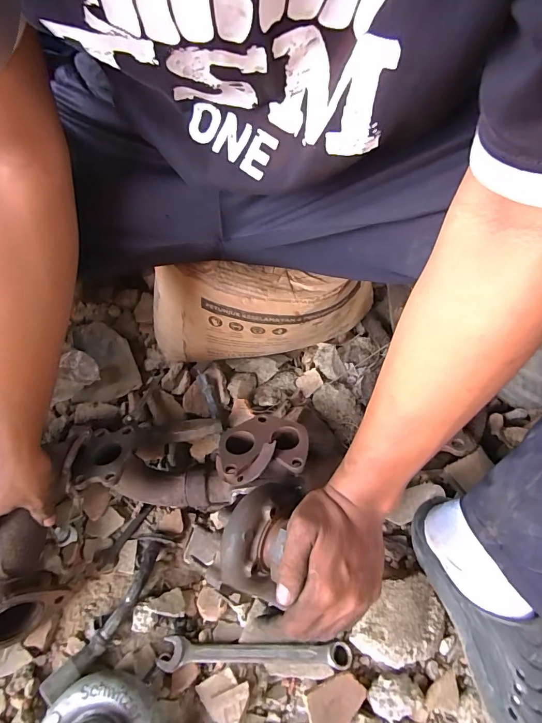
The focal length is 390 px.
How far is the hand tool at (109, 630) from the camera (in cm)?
46.1
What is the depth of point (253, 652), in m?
0.421
